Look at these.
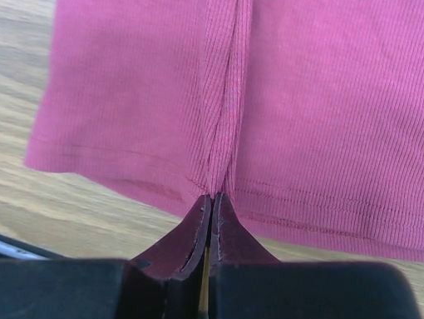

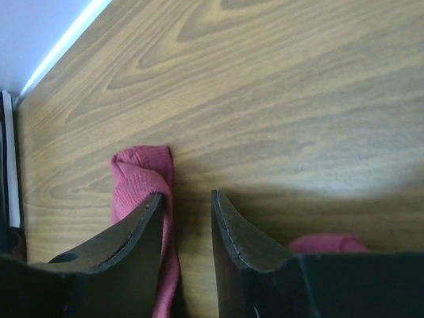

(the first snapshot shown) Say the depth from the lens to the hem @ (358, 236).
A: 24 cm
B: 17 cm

B

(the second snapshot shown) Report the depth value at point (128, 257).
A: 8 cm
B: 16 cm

A

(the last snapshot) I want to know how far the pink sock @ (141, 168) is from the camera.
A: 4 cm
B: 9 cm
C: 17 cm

C

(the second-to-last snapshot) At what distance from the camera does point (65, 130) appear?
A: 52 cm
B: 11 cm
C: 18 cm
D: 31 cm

C

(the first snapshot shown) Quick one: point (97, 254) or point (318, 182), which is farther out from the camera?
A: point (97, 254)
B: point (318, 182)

A

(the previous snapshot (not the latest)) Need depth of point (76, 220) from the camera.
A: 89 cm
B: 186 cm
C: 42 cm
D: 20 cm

D

